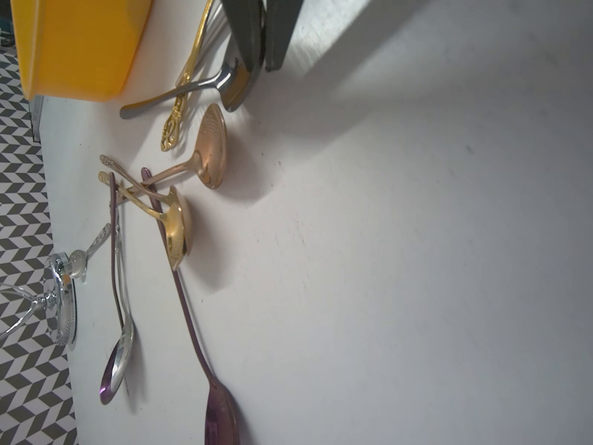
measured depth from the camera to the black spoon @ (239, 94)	11.0cm.
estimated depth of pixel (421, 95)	7.4cm.
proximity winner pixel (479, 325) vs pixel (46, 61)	Pixel (479, 325).
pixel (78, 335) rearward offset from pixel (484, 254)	33.4cm.
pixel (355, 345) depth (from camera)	9.2cm.
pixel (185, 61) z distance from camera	14.2cm.
